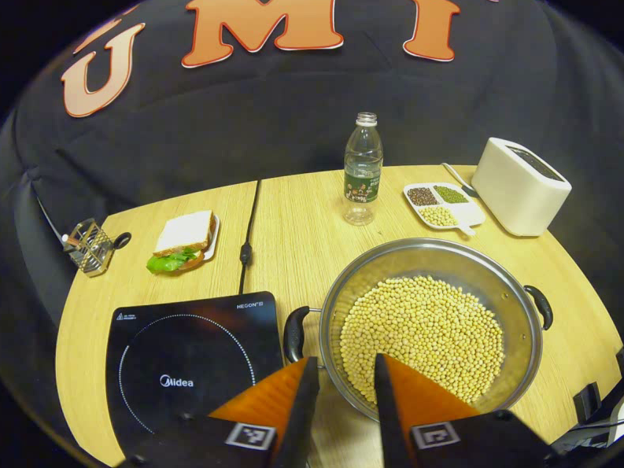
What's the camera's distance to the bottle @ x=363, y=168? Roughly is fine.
Approx. 366 mm.
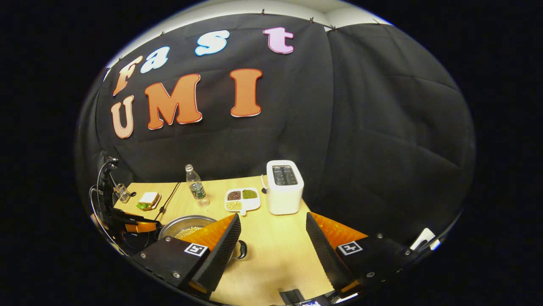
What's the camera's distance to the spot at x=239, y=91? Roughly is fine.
Approx. 583 mm.
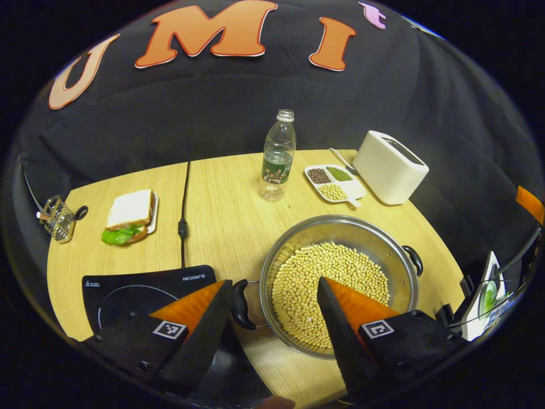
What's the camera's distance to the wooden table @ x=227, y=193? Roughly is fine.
Approx. 407 mm.
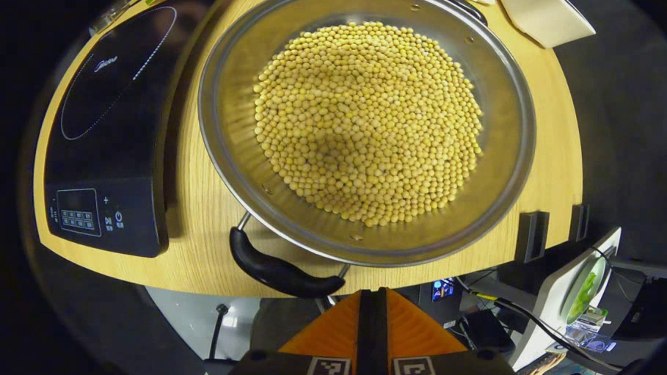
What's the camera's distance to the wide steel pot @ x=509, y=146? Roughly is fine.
Approx. 160 mm.
